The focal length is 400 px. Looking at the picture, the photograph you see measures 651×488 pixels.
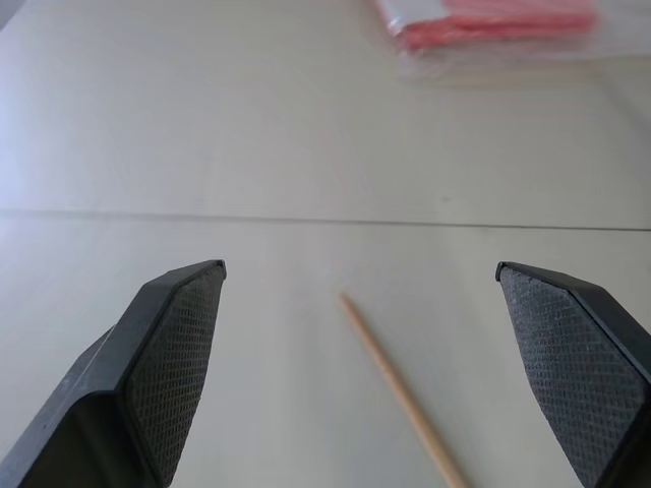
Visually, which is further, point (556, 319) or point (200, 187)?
point (200, 187)

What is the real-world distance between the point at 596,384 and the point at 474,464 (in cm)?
14.6

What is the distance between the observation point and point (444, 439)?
0.643 ft

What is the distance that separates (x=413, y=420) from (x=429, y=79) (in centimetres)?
30.0

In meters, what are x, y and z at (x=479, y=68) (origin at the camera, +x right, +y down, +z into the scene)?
(0.148, -0.169, 0.379)

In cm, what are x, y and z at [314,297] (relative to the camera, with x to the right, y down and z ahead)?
(-0.6, 3.1, 24.3)

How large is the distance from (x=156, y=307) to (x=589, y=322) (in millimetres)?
74

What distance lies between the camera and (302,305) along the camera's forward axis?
24.0 cm

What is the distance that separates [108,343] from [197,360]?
2.3 centimetres

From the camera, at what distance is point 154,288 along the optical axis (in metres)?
0.07

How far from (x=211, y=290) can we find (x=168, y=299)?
21 millimetres

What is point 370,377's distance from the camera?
21.6 cm

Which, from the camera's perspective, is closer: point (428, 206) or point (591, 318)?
point (591, 318)

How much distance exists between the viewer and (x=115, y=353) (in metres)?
0.06

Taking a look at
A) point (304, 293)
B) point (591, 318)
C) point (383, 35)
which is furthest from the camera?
point (383, 35)

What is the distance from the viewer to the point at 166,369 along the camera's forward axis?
6.8cm

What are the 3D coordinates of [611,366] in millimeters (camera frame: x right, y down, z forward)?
(45, 19, 63)

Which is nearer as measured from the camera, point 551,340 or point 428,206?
point 551,340

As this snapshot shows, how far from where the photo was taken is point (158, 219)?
0.28 metres

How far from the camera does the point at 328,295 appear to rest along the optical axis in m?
0.24

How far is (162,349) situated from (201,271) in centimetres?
2.4

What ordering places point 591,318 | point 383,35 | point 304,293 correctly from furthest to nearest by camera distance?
point 383,35 → point 304,293 → point 591,318

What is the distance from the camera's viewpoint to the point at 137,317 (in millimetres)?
67
